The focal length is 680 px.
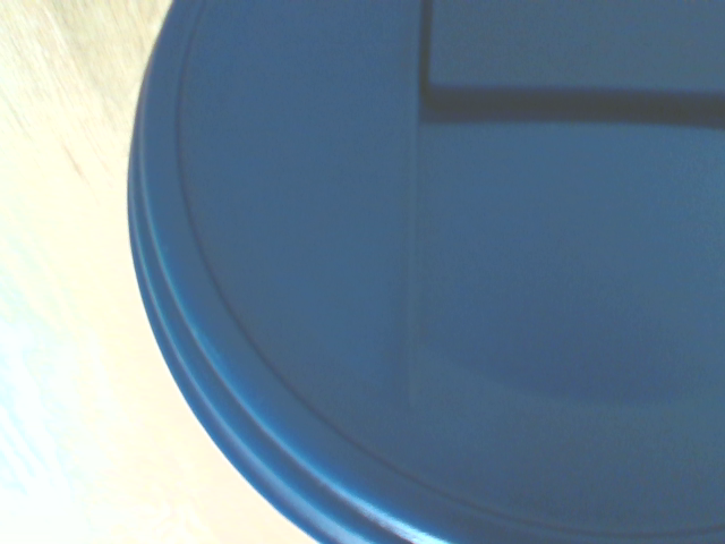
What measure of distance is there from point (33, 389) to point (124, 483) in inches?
4.38

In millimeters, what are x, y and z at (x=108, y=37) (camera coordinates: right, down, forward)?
(-105, -94, 286)

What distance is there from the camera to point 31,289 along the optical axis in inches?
13.99

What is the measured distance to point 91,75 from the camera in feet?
0.964

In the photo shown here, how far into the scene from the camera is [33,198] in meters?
0.324

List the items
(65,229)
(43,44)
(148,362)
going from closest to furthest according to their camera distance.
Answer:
(43,44) → (65,229) → (148,362)

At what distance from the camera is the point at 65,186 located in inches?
12.73

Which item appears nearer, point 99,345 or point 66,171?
point 66,171

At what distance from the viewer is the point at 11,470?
43.9cm

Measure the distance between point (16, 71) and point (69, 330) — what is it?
14.8cm

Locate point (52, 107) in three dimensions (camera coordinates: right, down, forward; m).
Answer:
(-0.134, -0.068, 0.299)

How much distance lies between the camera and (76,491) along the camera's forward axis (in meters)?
0.467

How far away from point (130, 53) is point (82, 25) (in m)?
0.021

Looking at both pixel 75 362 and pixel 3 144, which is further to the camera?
pixel 75 362

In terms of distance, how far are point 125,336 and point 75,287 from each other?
4.4 centimetres

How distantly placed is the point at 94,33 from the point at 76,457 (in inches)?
11.06

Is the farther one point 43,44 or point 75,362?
point 75,362

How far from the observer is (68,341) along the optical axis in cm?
38.3

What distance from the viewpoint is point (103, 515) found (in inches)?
19.37

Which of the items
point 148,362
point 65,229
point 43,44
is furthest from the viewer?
point 148,362

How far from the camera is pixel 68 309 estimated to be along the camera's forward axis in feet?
1.212

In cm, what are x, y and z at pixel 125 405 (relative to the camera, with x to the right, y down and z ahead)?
(-14.7, 8.6, 42.6)

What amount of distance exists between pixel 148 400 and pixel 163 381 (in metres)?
0.019
